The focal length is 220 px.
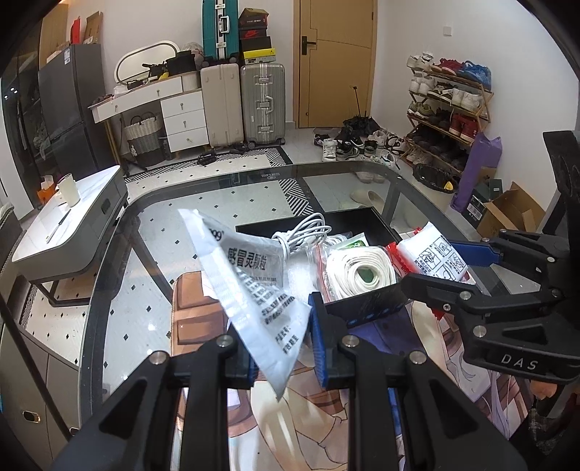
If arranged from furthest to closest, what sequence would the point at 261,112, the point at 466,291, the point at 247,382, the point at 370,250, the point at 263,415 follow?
1. the point at 261,112
2. the point at 370,250
3. the point at 263,415
4. the point at 466,291
5. the point at 247,382

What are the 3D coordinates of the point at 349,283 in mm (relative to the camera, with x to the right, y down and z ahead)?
(60, 42, 211)

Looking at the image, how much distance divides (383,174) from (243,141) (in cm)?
146.7

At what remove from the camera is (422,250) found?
5.15 inches

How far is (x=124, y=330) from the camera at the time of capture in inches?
8.84

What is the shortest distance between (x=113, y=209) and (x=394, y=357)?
1.099 meters

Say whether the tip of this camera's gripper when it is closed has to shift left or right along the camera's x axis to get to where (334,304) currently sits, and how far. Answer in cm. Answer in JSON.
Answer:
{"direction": "right", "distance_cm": 3.8}

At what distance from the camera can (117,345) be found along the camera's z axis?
20.9 centimetres

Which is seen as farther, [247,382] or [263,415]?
[263,415]

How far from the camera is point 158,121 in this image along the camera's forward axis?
1.400m

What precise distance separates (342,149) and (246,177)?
1.253m

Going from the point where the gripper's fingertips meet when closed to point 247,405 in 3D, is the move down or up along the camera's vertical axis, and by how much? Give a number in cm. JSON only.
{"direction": "down", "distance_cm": 12.2}

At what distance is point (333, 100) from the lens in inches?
78.84

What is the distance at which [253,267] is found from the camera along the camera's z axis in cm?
9.9

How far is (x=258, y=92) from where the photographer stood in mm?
1404

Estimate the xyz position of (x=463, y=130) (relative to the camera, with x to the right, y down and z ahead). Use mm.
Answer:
(1121, -704, 963)

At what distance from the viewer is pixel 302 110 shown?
6.678ft

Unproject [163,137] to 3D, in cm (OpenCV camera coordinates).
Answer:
(-105.3, -87.0, 150.7)

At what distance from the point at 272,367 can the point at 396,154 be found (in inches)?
81.03

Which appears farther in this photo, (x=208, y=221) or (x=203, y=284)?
(x=203, y=284)

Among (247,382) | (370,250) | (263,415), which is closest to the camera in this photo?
(247,382)

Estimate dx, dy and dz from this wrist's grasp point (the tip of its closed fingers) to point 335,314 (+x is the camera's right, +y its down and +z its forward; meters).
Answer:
(0.042, 0.031, 0.057)

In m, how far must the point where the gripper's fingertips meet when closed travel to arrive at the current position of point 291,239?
0.091

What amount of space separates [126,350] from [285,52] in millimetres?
2365

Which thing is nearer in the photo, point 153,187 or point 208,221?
point 208,221

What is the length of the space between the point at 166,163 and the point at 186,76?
29.64 inches

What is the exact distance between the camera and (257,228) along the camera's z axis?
247 mm
